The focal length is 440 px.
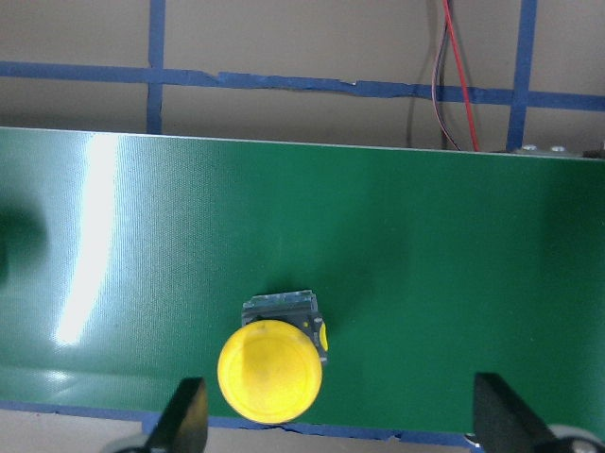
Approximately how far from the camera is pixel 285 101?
0.285m

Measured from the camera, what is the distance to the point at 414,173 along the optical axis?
222 millimetres

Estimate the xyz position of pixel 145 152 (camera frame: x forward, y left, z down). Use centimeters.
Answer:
(22.6, 8.4, -3.7)

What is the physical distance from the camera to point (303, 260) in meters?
0.230

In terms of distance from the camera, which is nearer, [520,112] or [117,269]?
[117,269]

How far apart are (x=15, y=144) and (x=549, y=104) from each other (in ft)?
1.031

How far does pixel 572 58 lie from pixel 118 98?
0.294 metres

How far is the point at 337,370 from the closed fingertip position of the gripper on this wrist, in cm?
7.8

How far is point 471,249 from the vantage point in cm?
22.6

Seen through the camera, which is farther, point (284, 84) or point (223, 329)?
point (284, 84)

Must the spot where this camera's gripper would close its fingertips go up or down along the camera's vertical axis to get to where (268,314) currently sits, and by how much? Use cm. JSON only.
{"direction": "up", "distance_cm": 1.9}

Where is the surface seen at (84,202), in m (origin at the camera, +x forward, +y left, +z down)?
(0.230, 0.118, -0.011)

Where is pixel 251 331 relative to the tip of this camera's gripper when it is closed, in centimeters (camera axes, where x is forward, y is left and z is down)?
(1.1, 3.3, -1.8)

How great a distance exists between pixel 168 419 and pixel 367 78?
0.233m

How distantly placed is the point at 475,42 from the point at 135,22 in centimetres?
21.9

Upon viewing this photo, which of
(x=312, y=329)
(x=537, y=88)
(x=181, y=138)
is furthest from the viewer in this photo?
(x=537, y=88)

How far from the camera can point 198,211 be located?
229 mm

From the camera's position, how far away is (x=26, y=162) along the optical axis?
0.749ft

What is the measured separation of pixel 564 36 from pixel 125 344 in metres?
0.322

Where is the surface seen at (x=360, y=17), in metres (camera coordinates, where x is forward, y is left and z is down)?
(0.277, -0.033, -0.131)

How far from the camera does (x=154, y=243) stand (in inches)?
9.13

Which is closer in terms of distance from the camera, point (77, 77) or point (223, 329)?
point (223, 329)

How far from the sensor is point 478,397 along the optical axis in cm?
14.1

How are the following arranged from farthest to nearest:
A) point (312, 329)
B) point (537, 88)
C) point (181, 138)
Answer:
point (537, 88)
point (181, 138)
point (312, 329)

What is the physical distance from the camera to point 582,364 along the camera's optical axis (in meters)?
0.230

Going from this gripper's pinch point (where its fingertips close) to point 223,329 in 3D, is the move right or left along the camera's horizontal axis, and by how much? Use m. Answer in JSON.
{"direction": "left", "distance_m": 0.056}
